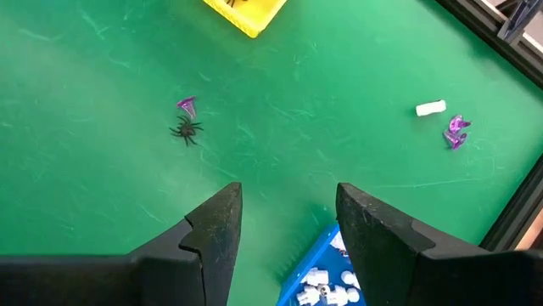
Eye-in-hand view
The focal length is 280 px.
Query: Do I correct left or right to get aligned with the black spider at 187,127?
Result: Left, I think.
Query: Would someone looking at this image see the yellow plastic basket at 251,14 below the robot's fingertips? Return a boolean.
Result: False.
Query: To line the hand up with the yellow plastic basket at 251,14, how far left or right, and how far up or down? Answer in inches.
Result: Shift 1.2 inches left and 3.6 inches up.
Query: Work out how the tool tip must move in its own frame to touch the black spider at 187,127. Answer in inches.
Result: It's 3.9 inches left, 1.0 inches down and 7.5 inches forward.
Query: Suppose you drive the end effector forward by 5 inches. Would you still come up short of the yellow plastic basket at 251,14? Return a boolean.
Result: true
